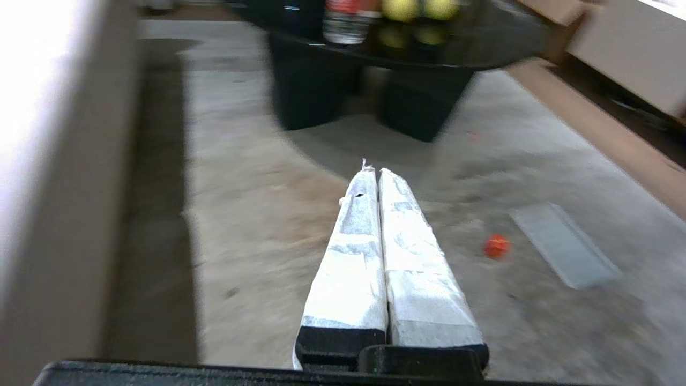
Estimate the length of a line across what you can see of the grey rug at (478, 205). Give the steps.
Physical size ≈ 171.0 cm
Opposite edges: (133, 188), (675, 216)
Size in the image = √((675 − 133)² + (216 − 188)²) = 543 px
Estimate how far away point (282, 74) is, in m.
1.003
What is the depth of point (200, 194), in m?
0.950
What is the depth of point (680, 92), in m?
1.416
